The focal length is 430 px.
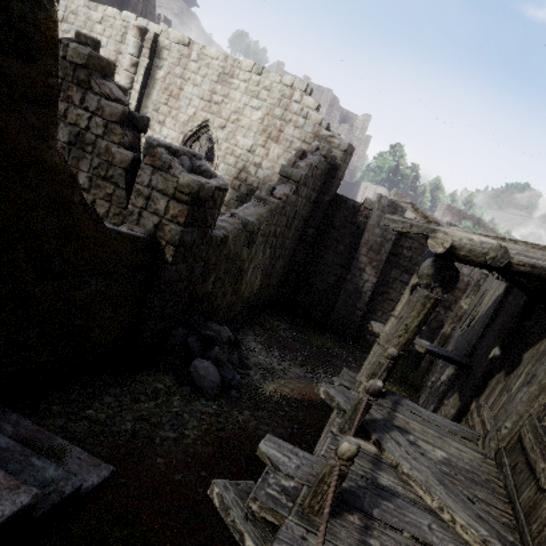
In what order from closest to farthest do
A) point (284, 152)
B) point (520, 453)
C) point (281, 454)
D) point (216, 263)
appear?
point (281, 454) → point (520, 453) → point (216, 263) → point (284, 152)

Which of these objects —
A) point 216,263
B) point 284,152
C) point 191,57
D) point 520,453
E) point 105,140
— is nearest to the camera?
point 520,453

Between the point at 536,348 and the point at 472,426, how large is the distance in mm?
1894

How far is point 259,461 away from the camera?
7863 mm

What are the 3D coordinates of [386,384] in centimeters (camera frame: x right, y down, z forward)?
(405, 395, 1433)

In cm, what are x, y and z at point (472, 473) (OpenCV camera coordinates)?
(256, 258, 497)

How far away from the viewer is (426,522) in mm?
3718

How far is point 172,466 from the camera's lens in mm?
7038

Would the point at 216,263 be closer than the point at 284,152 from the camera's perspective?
Yes

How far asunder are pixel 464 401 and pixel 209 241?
23.5 feet

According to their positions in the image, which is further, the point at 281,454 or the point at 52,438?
the point at 52,438

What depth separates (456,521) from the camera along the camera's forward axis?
12.4 ft

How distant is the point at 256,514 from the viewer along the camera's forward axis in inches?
145

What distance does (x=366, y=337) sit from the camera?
776 inches

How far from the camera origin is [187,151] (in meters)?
10.4

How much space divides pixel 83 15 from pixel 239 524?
24021 millimetres

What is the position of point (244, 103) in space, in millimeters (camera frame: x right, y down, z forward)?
(-1063, -7002, 19185)

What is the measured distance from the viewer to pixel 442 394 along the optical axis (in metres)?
10.7

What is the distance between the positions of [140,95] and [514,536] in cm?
2146

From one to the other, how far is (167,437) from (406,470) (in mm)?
4856

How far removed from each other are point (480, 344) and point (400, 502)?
730 centimetres

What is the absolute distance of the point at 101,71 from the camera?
10361mm

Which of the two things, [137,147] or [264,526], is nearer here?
[264,526]
